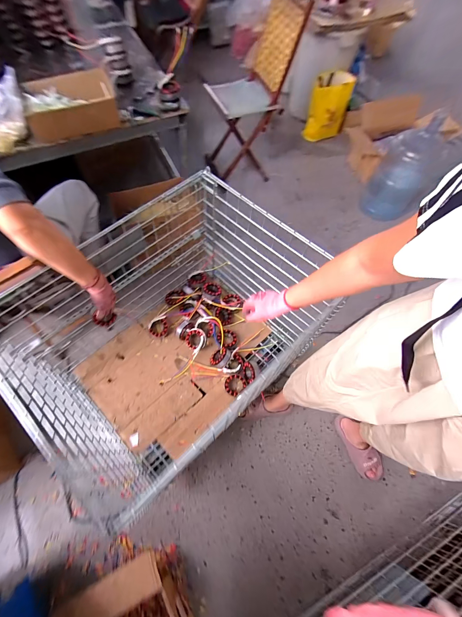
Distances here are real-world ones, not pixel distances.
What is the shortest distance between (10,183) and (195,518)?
1154 millimetres

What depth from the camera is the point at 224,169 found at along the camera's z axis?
179.0 centimetres

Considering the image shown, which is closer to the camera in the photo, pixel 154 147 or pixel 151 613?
pixel 151 613

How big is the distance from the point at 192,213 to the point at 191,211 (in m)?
0.01

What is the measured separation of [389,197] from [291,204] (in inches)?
20.00

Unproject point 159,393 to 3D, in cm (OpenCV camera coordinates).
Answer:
(-28.9, 34.2, 96.0)

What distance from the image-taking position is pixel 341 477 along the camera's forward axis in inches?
39.63

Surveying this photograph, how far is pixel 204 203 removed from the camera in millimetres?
953

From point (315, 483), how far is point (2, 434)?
1251 millimetres

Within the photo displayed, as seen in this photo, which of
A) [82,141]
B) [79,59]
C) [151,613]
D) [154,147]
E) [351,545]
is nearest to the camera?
[151,613]

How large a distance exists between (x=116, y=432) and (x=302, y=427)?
0.76 m

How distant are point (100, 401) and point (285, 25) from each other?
5.844 feet

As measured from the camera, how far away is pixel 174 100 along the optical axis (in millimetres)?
1123

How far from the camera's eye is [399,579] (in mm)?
676

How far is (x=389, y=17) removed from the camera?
1772mm

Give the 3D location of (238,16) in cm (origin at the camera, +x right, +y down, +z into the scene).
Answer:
(1.5, -201.4, 211.1)

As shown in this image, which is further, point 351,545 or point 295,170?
point 295,170

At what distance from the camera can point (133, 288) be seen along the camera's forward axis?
97.1cm

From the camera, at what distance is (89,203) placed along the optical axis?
109.0cm

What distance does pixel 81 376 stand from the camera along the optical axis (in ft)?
3.11

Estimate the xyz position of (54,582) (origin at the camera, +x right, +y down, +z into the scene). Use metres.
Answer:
(-0.654, 1.011, 0.768)

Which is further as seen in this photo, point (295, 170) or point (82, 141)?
point (295, 170)

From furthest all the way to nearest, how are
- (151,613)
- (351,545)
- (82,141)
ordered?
(82,141) → (351,545) → (151,613)
